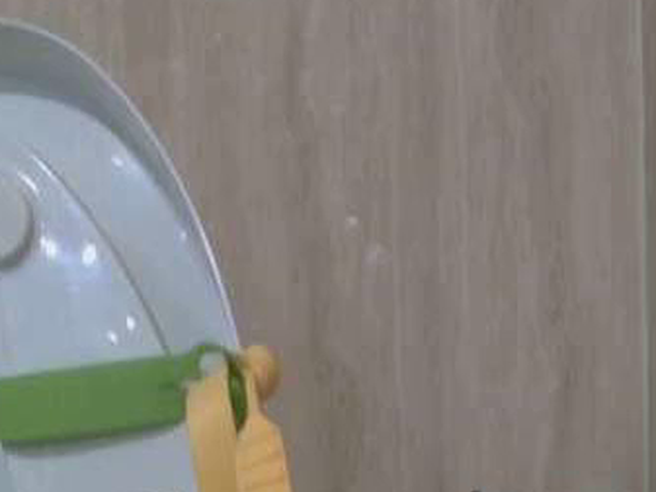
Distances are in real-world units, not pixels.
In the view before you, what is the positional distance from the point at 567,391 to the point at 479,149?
0.592ft

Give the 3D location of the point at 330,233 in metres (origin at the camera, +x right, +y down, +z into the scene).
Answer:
(0.002, -0.008, 0.583)

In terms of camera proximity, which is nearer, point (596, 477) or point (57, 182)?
point (57, 182)

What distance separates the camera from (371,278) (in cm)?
57.8

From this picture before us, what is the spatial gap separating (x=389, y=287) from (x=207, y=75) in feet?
0.733

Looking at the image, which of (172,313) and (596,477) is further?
(596,477)

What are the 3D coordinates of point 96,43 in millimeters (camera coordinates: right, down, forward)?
(-219, -142, 603)

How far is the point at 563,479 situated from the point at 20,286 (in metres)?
0.466

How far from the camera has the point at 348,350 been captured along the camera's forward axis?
0.574 meters

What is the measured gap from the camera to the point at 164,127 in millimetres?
597

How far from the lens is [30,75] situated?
35.7cm

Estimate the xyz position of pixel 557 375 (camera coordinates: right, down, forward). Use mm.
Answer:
(204, 87, 567)

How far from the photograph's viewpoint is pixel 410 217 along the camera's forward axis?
1.911ft

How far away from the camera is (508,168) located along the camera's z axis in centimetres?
58.5

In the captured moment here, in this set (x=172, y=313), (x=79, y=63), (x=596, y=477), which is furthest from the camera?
(x=596, y=477)

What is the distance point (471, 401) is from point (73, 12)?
0.457 metres

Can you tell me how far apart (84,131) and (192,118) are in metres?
0.271

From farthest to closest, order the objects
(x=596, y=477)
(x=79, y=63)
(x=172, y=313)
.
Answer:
1. (x=596, y=477)
2. (x=79, y=63)
3. (x=172, y=313)

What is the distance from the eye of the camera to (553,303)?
1.879ft

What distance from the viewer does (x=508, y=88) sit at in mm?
592

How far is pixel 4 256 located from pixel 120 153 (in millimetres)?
66

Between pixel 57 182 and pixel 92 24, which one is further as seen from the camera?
pixel 92 24

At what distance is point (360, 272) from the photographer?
579 millimetres
